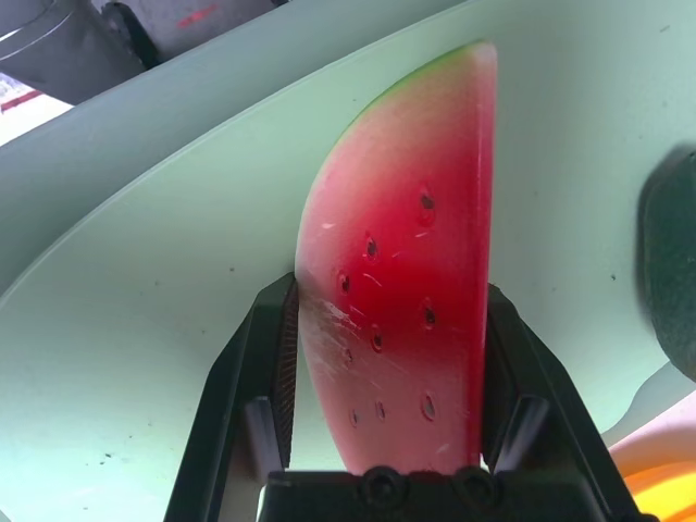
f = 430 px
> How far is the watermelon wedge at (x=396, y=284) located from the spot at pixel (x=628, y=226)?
11.5 cm
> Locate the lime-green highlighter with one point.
I don't see the lime-green highlighter anywhere in the frame.
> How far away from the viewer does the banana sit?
I can't find the banana in this picture.
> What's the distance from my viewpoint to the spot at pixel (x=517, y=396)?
7.8 cm
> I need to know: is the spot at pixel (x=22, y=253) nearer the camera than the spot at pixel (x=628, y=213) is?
yes
